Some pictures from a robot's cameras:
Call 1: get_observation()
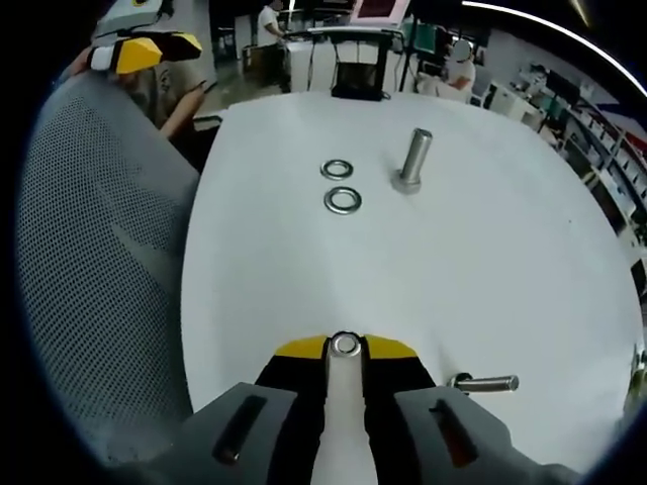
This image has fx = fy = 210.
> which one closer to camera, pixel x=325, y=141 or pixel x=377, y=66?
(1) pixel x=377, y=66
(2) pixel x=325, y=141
2
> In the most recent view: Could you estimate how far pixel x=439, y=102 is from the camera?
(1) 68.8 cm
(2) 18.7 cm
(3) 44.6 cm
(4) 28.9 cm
3
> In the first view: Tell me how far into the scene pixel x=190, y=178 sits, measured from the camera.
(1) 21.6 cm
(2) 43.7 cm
1
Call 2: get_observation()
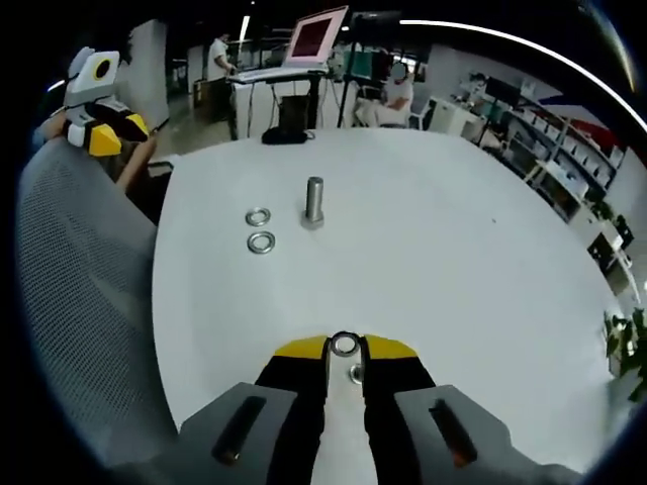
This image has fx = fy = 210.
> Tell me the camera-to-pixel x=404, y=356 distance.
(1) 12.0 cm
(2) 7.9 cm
2
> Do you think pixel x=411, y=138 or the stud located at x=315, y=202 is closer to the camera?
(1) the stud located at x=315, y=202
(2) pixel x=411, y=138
1
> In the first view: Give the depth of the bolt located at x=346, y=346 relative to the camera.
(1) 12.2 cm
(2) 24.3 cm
1
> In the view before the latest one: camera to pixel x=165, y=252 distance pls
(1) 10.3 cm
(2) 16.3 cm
2
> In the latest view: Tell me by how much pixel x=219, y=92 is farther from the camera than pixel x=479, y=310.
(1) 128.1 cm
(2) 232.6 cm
2
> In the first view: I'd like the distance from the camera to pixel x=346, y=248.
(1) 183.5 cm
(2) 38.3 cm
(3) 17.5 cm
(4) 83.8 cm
3
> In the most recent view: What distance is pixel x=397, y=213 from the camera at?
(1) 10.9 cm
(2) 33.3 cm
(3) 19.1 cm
2
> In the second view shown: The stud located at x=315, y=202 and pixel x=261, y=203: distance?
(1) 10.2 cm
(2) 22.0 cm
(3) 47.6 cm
1
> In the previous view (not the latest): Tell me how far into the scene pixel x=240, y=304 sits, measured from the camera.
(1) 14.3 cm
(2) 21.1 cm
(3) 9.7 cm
1
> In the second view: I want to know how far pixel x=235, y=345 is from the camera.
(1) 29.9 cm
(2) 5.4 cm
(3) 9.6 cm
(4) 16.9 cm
4
